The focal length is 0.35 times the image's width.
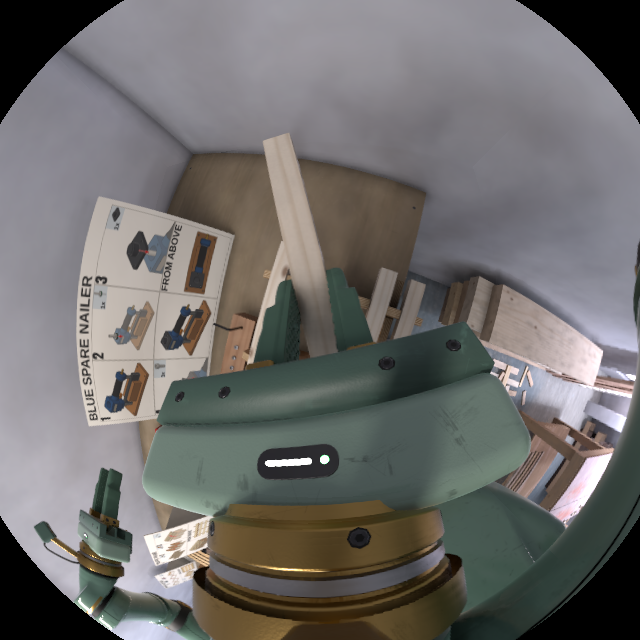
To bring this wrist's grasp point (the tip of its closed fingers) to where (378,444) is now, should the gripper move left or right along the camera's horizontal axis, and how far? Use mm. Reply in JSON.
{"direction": "right", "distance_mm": 17}

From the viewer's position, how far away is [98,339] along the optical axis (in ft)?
0.844

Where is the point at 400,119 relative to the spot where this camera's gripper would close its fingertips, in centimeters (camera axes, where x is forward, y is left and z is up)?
(7.3, -12.3, 27.2)

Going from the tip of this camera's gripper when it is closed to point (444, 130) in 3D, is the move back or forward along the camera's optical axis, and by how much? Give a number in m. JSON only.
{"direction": "forward", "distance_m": 0.058}

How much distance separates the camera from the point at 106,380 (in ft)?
0.903

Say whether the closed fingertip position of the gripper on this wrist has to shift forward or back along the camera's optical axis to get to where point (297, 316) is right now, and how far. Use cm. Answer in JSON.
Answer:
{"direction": "back", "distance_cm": 1.8}

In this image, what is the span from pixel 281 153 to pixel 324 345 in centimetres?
14.3

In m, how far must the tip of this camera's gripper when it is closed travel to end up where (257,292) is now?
0.328

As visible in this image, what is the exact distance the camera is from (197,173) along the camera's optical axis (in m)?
0.446

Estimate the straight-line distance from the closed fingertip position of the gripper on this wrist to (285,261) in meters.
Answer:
0.162

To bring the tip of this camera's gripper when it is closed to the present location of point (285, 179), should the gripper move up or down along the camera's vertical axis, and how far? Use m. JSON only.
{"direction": "up", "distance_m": 0.076}

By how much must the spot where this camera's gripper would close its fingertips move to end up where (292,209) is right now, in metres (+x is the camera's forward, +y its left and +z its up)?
(-0.014, 0.013, 0.051)

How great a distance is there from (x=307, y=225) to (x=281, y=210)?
2.2 cm

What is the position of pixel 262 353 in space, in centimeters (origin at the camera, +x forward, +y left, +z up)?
(9.5, 2.5, -1.4)

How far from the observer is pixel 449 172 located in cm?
30.1

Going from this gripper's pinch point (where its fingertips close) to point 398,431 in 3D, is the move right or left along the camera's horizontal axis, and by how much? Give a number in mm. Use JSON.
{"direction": "right", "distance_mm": 22}

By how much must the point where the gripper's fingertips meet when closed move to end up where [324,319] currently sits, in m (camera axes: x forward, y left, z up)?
(-0.010, -0.008, -0.022)

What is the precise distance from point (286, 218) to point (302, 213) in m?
0.011

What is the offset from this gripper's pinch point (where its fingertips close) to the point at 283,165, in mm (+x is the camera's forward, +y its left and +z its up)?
(-16, 21, 88)

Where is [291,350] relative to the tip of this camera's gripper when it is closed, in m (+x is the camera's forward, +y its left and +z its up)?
(-0.047, 0.008, -0.037)
